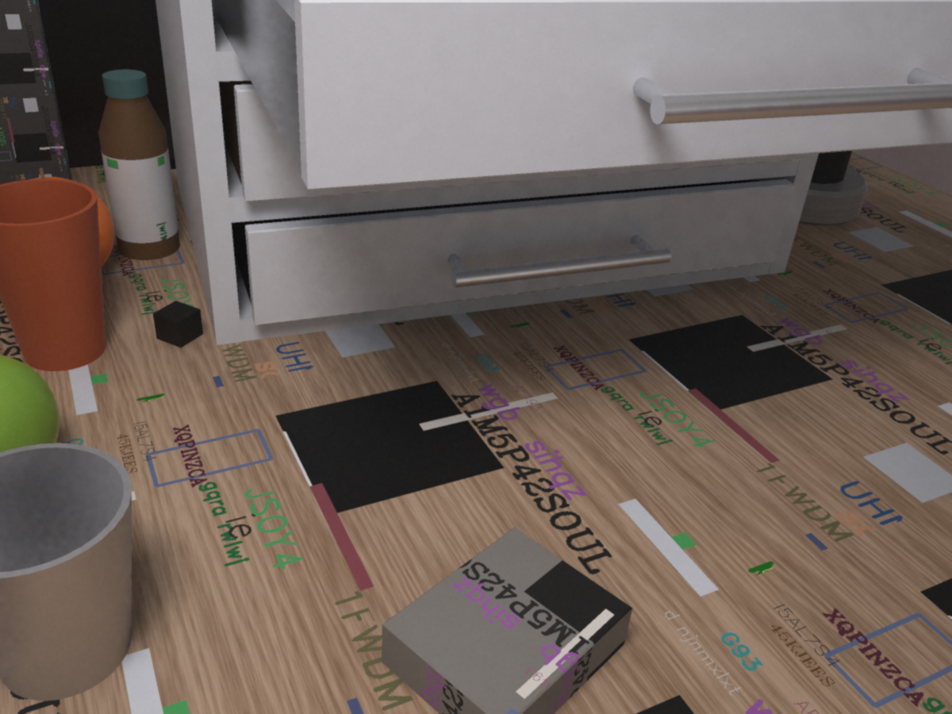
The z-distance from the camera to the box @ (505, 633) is 37.4 centimetres.
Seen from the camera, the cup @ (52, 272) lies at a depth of 51.8 centimetres.
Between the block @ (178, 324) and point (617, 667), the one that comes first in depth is point (617, 667).
